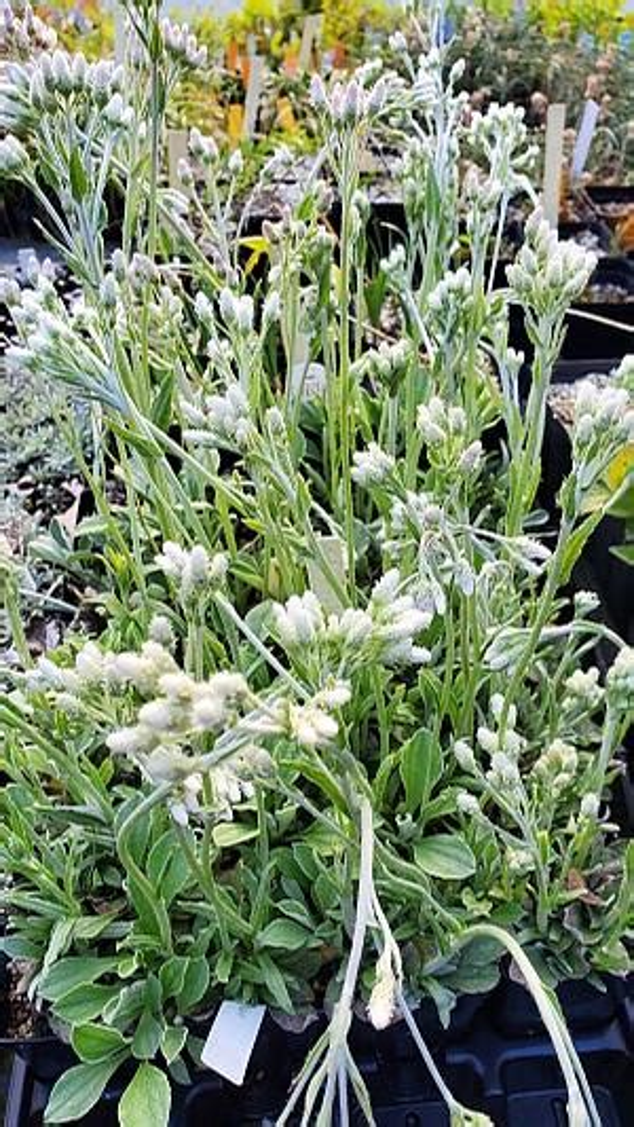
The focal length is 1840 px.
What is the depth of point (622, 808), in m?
0.728
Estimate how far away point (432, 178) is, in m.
0.728
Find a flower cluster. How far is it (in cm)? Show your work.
Position in the image: (358, 626)
Opposite edges: (275, 624), (425, 626)
Size in pixels = √((425 - 275)² + (626 - 624)²) = 150 px
Real size ≈ 4.2 cm
Depth = focal length · real size / size in pixels = 1840 · 4.2 / 150 = 51.5 cm
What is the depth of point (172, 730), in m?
0.461
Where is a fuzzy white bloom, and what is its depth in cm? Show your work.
Position in the image: (548, 269)
Opposite edges: (539, 210), (554, 313)
Size in pixels = √((554 - 539)² + (313 - 210)²) = 104 px
Real size ≈ 3.3 cm
Depth = focal length · real size / size in pixels = 1840 · 3.3 / 104 = 58.4 cm
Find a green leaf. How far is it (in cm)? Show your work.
Position in the image: (419, 768)
Opposite edges: (413, 813), (425, 728)
Size in pixels = √((425 - 413)² + (813 - 728)²) = 86 px
Real size ≈ 3.0 cm
Depth = focal length · real size / size in pixels = 1840 · 3.0 / 86 = 64.2 cm
